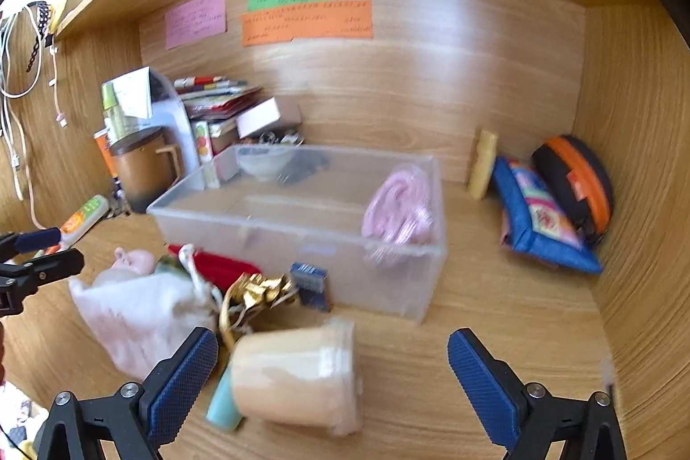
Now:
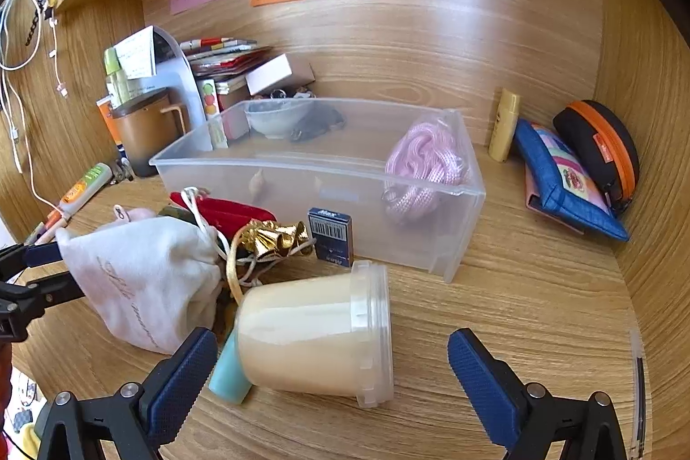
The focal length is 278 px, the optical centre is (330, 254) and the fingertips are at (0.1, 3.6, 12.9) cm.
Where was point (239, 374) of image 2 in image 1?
[232, 406]
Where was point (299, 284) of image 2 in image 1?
[282, 334]
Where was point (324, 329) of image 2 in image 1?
[301, 372]
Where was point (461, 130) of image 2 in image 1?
[435, 179]
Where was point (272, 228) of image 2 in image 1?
[259, 283]
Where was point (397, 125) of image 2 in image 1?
[378, 168]
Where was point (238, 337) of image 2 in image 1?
[231, 376]
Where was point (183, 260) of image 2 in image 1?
[183, 314]
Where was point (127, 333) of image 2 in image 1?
[133, 368]
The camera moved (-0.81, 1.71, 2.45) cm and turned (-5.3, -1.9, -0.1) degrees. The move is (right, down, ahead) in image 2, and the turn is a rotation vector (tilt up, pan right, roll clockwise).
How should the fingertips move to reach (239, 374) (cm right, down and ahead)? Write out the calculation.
Match in image 1: (232, 406)
Lens distortion: too large to triangulate
Depth by eye ≈ 13.4 cm
Right of the camera ≈ -5.0 cm
Down from the camera ≈ 6.5 cm
Offset = (right, down, depth) - fingertips = (-5.0, 6.5, 13.4) - (0.1, 3.6, 12.9) = (-5.1, 2.9, 0.5) cm
Is that point where the fingertips would close? no
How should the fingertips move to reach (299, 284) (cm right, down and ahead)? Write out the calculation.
Match in image 1: (282, 334)
Lens distortion: too large to triangulate
Depth by eye ≈ 12.1 cm
Right of the camera = (x - centre x) · depth / focal length = (299 - 330) · 12.1 / 278 = -1.3 cm
Down from the camera = (y - centre y) · depth / focal length = (284 - 254) · 12.1 / 278 = 1.3 cm
Offset = (right, down, depth) - fingertips = (-1.3, 1.3, 12.1) - (0.1, 3.6, 12.9) = (-1.4, -2.3, -0.8) cm
Is that point where the fingertips would close? no
